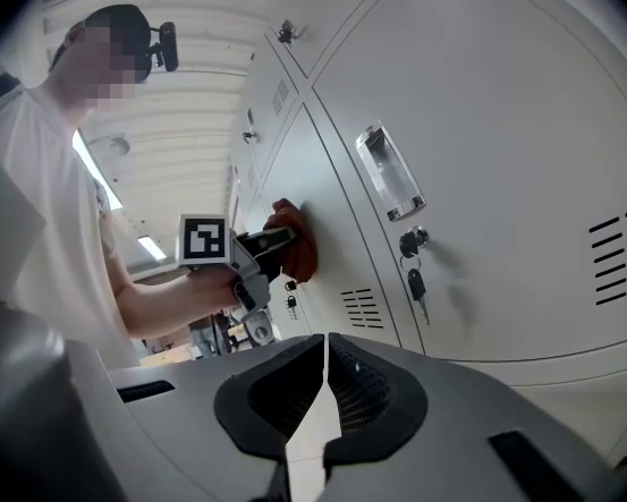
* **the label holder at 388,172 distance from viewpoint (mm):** 161
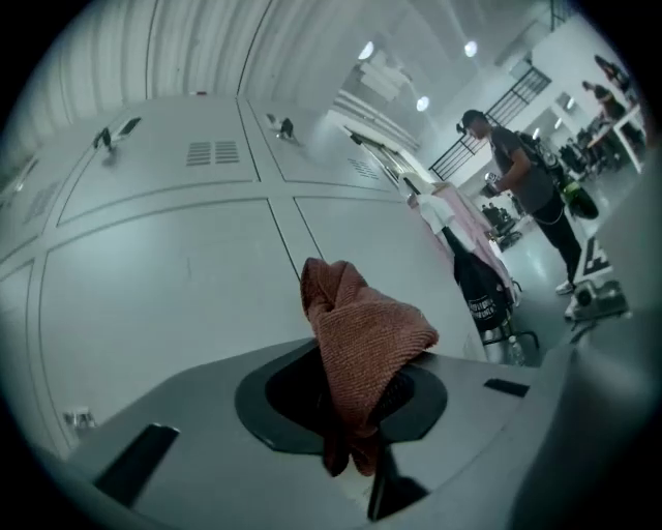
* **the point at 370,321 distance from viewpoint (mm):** 69
